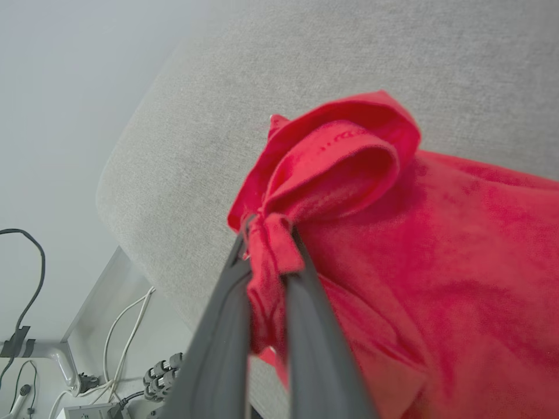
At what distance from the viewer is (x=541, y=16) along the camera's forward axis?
0.580 ft

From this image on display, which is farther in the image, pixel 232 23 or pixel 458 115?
pixel 232 23

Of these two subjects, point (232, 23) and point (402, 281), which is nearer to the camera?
point (402, 281)

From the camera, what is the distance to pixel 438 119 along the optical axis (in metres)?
0.185

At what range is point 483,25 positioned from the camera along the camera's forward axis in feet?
0.640

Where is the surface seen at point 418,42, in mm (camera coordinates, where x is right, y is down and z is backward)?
(106, -127, -217)

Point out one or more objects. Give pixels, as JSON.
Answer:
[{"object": "power strip", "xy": [87, 413]}, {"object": "garment", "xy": [336, 169]}]

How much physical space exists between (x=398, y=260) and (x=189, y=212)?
21.4 cm

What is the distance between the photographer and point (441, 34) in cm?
20.9

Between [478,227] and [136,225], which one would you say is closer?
[478,227]

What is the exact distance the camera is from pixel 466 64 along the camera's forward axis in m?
0.190

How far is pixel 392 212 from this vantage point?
14.8 centimetres

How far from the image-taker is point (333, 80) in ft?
0.816

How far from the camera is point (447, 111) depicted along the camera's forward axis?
18.4 cm

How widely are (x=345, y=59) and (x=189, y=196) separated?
201 millimetres

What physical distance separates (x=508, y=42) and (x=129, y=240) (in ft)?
1.302

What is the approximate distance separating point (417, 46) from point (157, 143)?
321mm

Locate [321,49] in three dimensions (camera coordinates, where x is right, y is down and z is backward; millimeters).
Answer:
(40, -154, -274)
